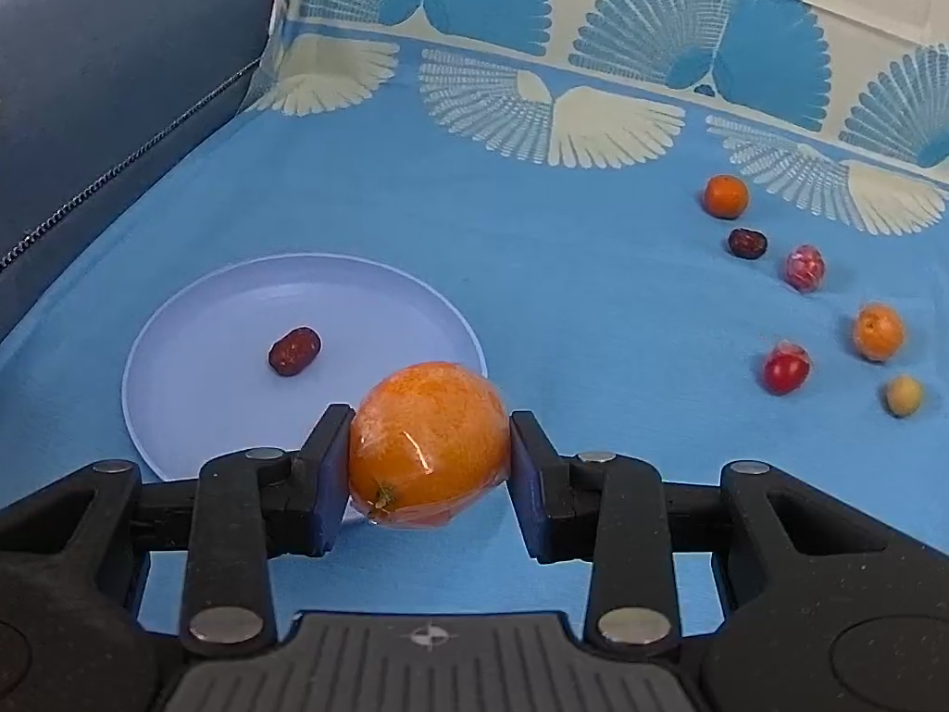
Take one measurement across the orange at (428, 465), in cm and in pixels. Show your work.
True size ≈ 3.3 cm
Opposite edges: (428, 362), (428, 525)
Apparent size = 525 - 362 = 163 px
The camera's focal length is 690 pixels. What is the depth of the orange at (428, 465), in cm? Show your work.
Distance from the camera = focal length × true size / apparent size = 690 × 3.3 / 163 = 14.0 cm
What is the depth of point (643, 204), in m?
0.566
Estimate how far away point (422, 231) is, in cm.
52.8
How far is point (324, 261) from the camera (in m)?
0.451
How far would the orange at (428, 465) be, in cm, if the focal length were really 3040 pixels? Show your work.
Distance from the camera = focal length × true size / apparent size = 3040 × 3.3 / 163 = 61.5 cm
